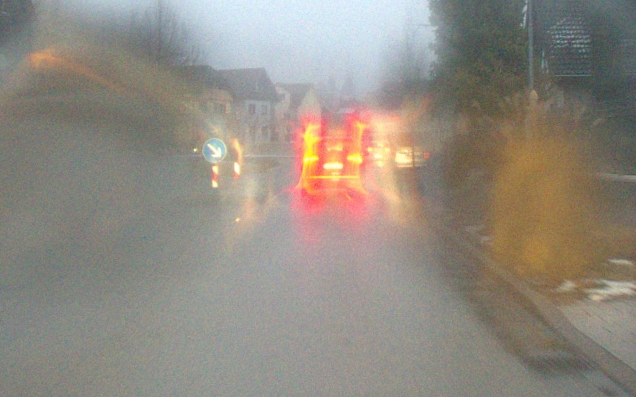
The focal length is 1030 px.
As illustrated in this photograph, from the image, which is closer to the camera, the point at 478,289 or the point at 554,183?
the point at 478,289

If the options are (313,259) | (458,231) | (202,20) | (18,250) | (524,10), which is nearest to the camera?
(313,259)

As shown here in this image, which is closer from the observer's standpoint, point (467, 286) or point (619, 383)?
point (619, 383)

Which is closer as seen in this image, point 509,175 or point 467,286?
point 467,286

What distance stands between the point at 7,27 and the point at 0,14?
2.34 meters

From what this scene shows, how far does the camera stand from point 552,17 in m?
41.0

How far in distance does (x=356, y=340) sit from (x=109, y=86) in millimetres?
40397

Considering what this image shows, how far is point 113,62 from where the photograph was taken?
47272 mm

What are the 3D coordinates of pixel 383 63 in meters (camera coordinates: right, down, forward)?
(2.58, -5.11, 40.47)

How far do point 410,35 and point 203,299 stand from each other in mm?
31081

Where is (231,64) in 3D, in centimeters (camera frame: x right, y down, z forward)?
(-217, -323, 2584)

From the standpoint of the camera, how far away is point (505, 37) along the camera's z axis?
37.1 metres

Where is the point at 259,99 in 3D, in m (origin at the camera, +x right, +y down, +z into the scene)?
(-1.49, -2.39, 25.94)

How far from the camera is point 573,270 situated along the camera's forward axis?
10288 mm

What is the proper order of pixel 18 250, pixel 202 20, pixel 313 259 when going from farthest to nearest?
pixel 202 20
pixel 18 250
pixel 313 259

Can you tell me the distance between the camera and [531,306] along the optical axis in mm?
9656

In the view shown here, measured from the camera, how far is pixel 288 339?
8259 millimetres

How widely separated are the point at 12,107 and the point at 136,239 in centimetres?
1054

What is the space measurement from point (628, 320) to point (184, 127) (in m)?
18.5

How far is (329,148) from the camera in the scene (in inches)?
1086

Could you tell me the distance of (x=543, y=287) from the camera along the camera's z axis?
1007cm

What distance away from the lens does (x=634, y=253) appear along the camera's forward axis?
36.3ft

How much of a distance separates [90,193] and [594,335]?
27.4m
